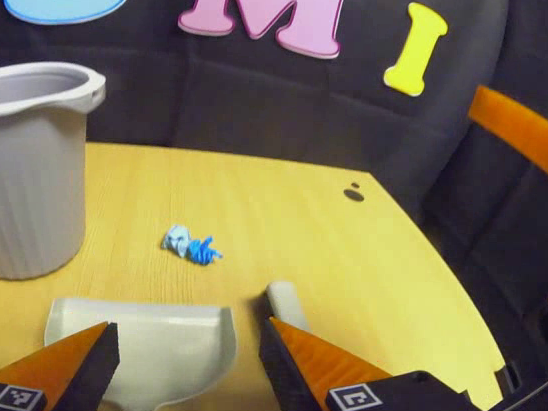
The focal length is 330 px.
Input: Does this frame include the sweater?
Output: no
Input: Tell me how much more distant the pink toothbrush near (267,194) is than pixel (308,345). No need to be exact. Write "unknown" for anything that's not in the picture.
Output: unknown
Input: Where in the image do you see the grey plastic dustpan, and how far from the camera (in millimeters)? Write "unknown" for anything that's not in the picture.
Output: (156,350), 266mm
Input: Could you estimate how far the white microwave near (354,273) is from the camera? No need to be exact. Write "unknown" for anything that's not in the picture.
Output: unknown
